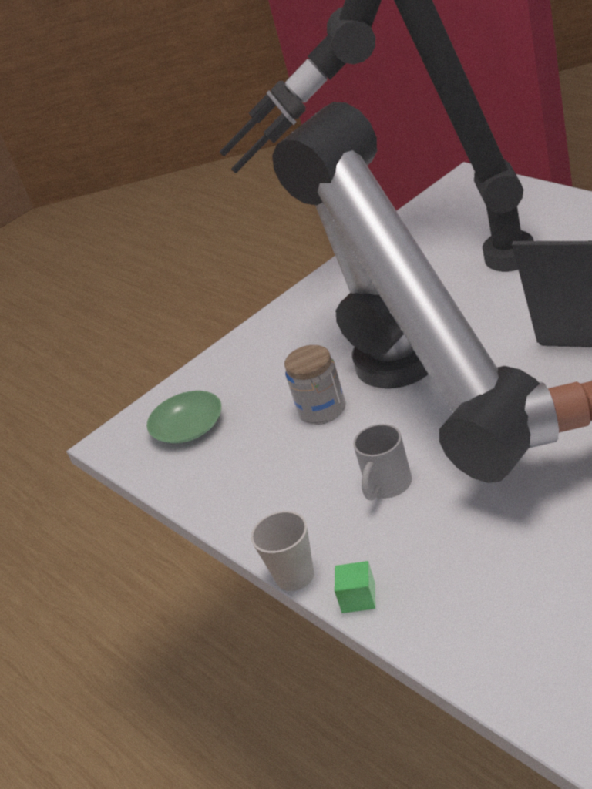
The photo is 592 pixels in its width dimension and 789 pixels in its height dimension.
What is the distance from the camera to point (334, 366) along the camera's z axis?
174.5 centimetres

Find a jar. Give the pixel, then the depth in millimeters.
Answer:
(314, 384), 1728 millimeters

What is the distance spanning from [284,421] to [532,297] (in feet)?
1.384

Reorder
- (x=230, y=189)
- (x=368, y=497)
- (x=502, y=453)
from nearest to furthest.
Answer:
(x=502, y=453)
(x=368, y=497)
(x=230, y=189)

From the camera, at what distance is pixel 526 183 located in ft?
7.204

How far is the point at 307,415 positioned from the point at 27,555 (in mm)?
1264

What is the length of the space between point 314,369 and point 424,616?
44.3 cm

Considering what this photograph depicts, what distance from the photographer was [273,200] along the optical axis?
3908mm

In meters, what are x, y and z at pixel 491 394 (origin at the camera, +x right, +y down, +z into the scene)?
(0.248, 0.000, 1.468)

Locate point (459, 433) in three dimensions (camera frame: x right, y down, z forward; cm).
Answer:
(20.7, 4.9, 146.4)

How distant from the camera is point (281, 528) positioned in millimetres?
1531

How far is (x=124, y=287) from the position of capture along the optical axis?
369.5 centimetres

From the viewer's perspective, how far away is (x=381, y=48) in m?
2.756

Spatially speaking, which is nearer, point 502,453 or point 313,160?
point 502,453

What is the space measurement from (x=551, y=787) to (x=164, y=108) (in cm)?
289.3

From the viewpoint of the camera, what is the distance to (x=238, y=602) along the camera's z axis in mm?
2489

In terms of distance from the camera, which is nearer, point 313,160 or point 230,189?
point 313,160

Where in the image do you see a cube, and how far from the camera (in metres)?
[354, 587], 1.439 metres

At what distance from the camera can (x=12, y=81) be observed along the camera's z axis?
13.274 ft
